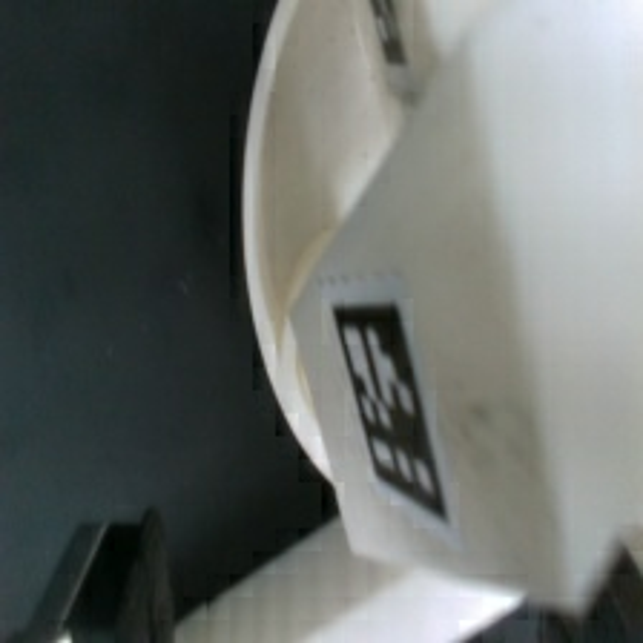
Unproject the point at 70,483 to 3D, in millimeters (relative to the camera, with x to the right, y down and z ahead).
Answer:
(-89, 33, 159)

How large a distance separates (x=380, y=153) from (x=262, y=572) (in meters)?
0.10

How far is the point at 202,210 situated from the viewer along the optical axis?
0.469 feet

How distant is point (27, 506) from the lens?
16.0 cm

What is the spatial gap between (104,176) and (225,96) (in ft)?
0.13

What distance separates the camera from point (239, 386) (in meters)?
0.16

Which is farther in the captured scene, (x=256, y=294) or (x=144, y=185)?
(x=144, y=185)

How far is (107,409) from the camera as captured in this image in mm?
154

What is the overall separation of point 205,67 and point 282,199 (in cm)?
3.2

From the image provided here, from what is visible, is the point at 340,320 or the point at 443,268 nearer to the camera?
the point at 443,268

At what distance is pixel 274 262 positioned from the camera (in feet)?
0.42

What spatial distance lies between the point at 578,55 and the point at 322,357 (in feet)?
0.17

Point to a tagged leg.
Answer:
[432, 403]

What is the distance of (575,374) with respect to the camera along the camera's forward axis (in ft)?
0.15

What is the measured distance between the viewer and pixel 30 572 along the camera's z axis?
165 mm

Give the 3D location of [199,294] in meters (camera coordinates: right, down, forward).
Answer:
(-0.041, -0.004, 0.149)

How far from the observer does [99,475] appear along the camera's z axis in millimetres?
159

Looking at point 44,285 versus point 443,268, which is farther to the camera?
point 44,285
